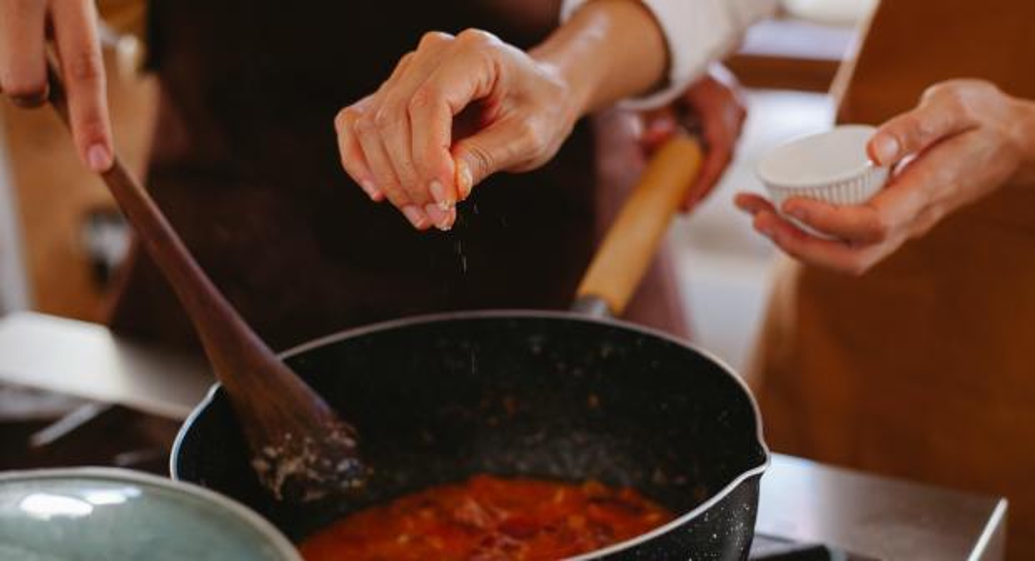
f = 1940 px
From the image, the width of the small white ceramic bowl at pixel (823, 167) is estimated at 2.6 in.
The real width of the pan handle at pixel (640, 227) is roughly 1.0 in.
